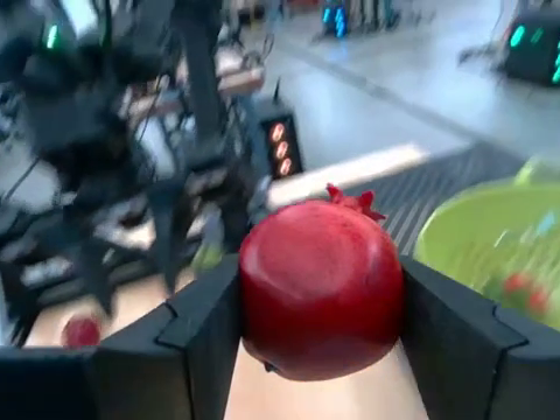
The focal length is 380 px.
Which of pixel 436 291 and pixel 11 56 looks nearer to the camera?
pixel 436 291

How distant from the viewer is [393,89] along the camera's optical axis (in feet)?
11.64

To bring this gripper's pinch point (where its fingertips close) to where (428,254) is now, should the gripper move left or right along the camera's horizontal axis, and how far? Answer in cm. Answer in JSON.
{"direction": "right", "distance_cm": 7.9}

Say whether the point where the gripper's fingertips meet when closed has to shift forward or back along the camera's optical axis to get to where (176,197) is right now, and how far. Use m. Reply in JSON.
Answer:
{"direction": "forward", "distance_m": 0.171}

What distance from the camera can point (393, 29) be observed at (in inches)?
193.56

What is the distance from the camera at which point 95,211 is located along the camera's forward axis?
28.5 centimetres

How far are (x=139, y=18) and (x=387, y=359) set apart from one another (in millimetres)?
445

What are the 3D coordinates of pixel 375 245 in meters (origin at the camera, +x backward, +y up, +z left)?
(-0.094, -0.009, -0.024)

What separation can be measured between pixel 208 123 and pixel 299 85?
3.89m

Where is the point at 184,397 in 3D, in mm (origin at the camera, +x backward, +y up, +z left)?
(-60, -30, 15)

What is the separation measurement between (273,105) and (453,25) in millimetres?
3557

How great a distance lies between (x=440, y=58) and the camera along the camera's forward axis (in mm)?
3978

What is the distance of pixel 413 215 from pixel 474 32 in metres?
4.93

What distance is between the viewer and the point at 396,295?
3.63 inches

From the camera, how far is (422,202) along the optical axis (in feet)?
1.29

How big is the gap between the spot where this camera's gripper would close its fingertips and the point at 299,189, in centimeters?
66.5

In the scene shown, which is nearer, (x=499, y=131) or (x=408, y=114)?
(x=499, y=131)

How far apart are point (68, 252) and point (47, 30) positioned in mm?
152

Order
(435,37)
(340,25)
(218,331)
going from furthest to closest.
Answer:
(340,25) → (435,37) → (218,331)

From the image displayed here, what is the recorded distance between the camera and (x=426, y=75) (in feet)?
12.15

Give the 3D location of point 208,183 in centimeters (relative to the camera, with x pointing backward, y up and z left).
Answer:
(-30.4, 2.1, 5.7)

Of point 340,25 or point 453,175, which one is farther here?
point 340,25

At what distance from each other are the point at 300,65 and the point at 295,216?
5105 millimetres

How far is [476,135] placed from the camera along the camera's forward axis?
2.53 metres

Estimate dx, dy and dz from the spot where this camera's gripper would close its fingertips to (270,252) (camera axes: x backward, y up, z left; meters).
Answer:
(0.014, 0.007, 0.014)

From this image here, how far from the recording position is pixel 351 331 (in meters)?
0.09

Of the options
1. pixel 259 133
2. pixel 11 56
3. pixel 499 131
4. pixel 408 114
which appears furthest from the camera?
pixel 408 114
